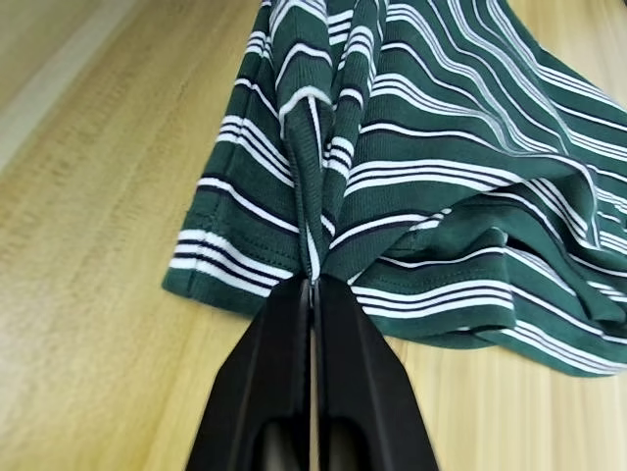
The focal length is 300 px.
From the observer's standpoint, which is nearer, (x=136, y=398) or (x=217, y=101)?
(x=136, y=398)

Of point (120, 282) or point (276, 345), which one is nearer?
point (276, 345)

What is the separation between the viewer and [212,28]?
0.462 feet

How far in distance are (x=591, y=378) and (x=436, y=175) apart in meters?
0.15

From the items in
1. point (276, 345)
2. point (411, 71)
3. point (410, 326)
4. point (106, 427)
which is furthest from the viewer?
point (411, 71)

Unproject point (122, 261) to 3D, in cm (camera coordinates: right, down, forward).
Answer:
(-6.6, 0.3, 10.3)

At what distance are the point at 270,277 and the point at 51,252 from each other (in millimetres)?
71

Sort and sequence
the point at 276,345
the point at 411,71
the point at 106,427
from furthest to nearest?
the point at 411,71 > the point at 106,427 > the point at 276,345

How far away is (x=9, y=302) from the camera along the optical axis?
88 mm

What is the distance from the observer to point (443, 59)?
181mm

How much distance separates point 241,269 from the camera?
106 millimetres

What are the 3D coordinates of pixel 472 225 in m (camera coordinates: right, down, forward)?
(0.074, -0.013, 0.139)

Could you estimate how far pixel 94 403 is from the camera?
91mm

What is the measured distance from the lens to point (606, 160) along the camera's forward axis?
22.6cm

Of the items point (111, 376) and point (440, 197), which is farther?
point (440, 197)

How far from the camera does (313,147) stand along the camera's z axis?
0.12 metres

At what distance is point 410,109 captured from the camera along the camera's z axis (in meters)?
0.15

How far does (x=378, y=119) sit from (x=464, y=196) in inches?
2.13

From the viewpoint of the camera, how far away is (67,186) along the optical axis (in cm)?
10.2

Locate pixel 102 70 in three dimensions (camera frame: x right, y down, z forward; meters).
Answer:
(-0.083, -0.072, 0.117)

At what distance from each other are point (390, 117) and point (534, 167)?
0.08 metres

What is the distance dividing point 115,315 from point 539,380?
0.20m

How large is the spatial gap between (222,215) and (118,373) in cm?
6.1
